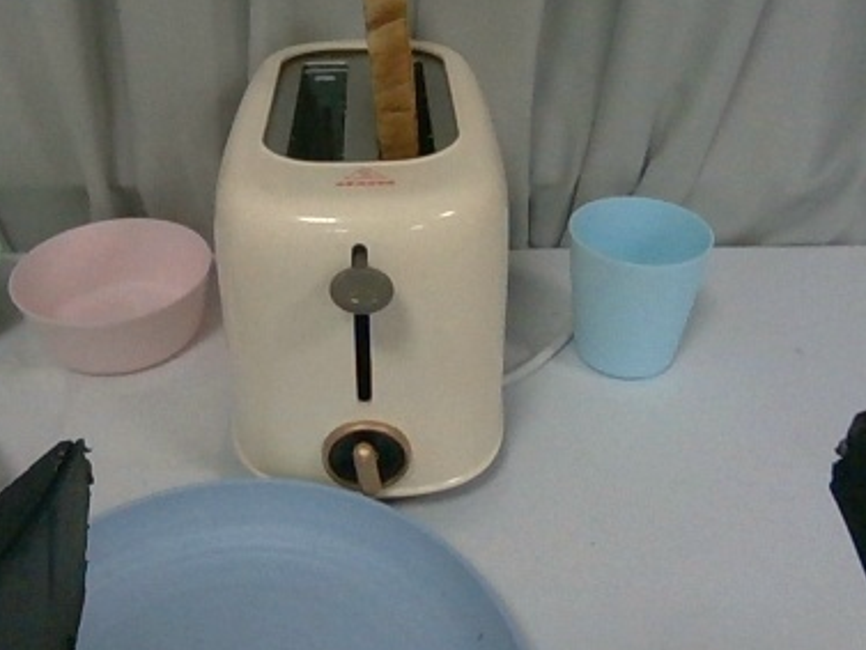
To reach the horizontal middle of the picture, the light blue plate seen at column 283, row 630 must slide right.
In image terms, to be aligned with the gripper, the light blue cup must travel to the left.
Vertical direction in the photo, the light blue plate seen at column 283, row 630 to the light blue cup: up.
